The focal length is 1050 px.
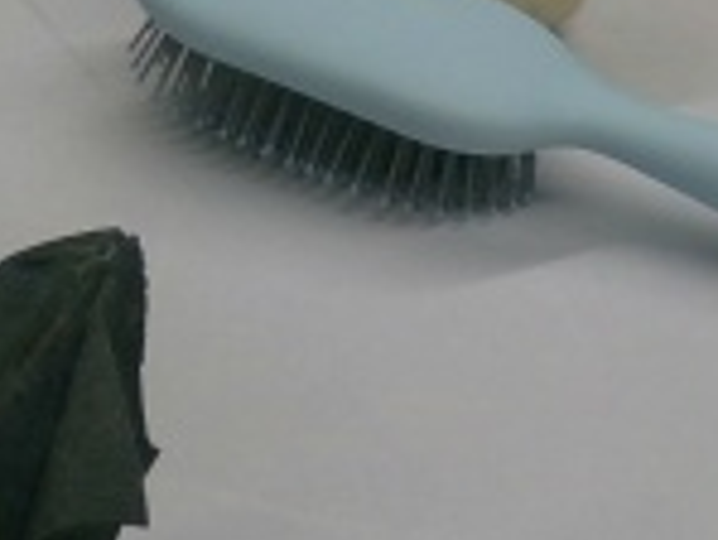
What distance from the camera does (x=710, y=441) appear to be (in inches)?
8.49

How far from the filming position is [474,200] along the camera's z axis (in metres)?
0.275

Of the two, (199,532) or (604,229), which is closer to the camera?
(199,532)

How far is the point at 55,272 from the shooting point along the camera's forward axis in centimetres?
9.9

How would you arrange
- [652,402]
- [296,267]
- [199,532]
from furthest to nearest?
1. [296,267]
2. [652,402]
3. [199,532]

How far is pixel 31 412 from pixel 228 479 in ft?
0.373

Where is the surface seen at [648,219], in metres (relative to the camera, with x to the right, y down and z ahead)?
(0.078, -0.013, 0.281)

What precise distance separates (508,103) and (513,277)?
0.135 feet

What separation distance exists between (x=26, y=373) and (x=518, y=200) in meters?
0.209

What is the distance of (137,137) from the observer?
0.280 m

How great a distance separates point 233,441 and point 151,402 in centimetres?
1.9

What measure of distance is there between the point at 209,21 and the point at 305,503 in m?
0.120

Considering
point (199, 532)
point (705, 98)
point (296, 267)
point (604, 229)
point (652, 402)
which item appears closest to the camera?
point (199, 532)

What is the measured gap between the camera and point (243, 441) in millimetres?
200

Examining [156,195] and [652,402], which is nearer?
[652,402]

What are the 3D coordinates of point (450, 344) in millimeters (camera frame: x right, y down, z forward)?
(20, 17, 230)

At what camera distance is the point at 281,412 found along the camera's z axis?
8.17 inches

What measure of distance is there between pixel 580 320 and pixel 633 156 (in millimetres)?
46

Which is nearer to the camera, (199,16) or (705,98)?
(199,16)

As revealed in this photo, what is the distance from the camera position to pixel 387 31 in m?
0.257

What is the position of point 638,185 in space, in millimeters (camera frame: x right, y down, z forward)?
(78, -23, 294)

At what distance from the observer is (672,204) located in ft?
0.947

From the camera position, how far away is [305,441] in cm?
20.2
